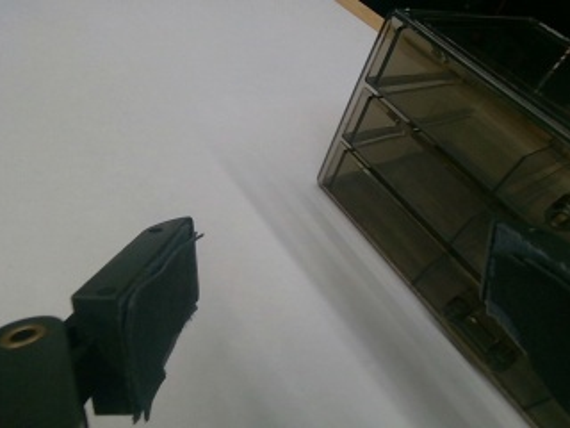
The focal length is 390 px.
From the camera's viewpoint, is pixel <326, 38> closer in than the drawer box at <483, 170>? Answer yes or no.
no
What is the distance between the camera and pixel <180, 229>? Reply in plain English.
I'd say 9.1 cm.
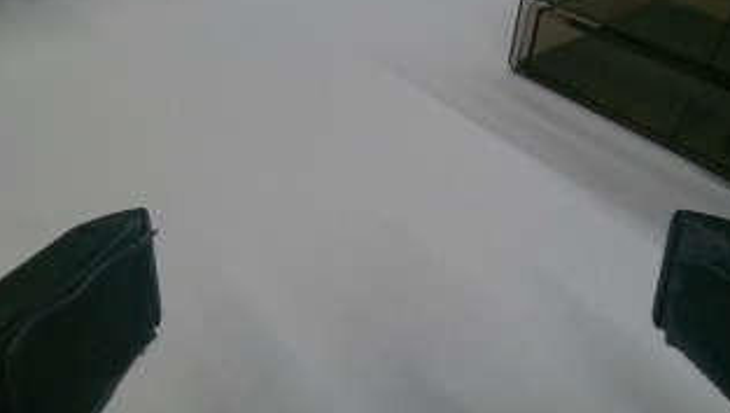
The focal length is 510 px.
From the camera's viewpoint, is pixel <467, 299> closer in than pixel <525, 101>? Answer yes or no.
yes
What is the distance between the camera and pixel <581, 411>? Reply in plain English.
I'd say 12.8 cm.
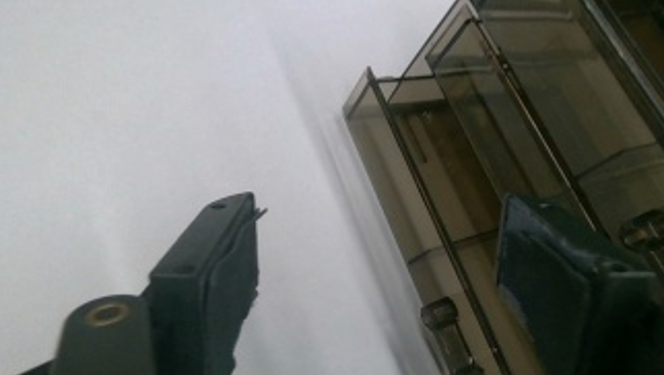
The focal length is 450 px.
From the camera's viewpoint, is the slightly pulled-out bottom drawer at <440, 258> closer in than pixel <638, 77>? Answer yes or no.
no
What is the distance between the camera and pixel <62, 240>? Reply in plain English.
I'd say 15.1 cm.
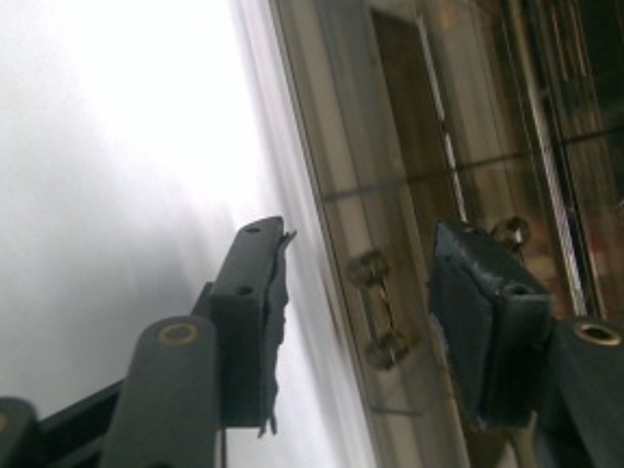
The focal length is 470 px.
From the camera's viewpoint, is pixel <11, 135> closer in than pixel <607, 74>? Answer yes or no.
yes
What is the distance between the camera and pixel <245, 319>? Reply in plain English.
I'd say 6.5 cm.
